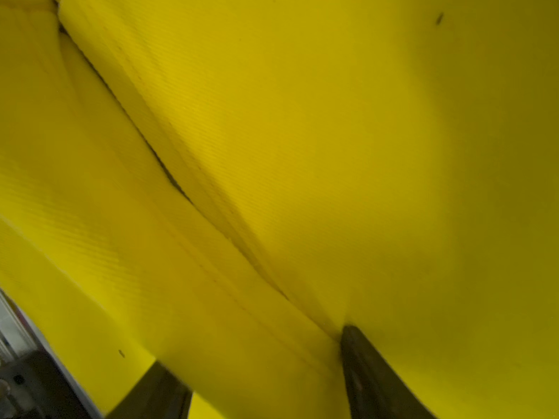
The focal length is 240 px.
1. Say whether the point at (x=362, y=227) sits closer to the lens than the point at (x=412, y=406) does. Format: JSON
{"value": false}
2. Find the distance between the point at (x=268, y=78) and the camera. Give it in millimeters. Format: JSON
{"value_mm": 79}
3. For this image, determine the depth of the point at (x=515, y=124). Give it in millimeters. Format: JSON
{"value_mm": 72}
